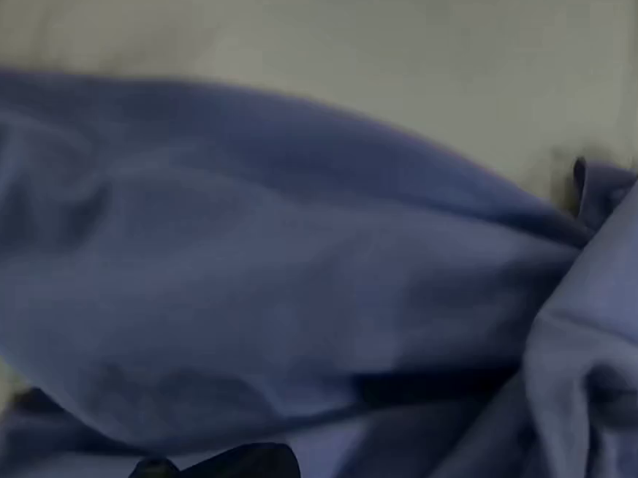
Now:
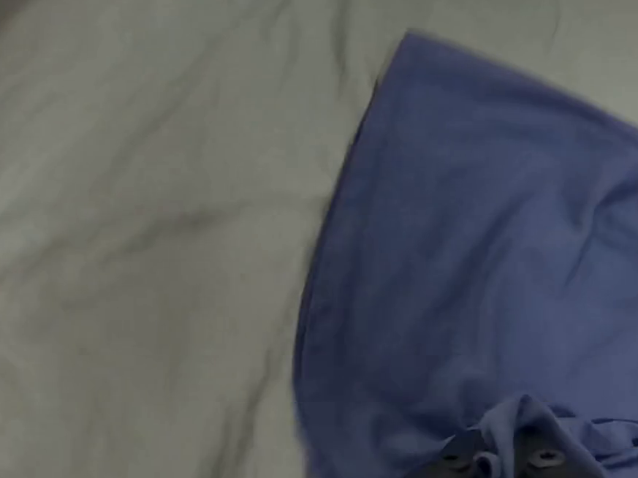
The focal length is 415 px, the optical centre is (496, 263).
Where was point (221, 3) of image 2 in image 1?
out of view
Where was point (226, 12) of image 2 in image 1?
out of view
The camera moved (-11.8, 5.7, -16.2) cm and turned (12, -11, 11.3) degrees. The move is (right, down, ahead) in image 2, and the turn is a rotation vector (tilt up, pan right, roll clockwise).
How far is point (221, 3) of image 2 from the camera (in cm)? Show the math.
Match in image 1: out of view, so can't triangulate
Depth ≈ 28.4 cm
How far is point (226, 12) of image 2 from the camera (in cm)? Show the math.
Match in image 1: out of view, so can't triangulate
Depth ≈ 28.0 cm
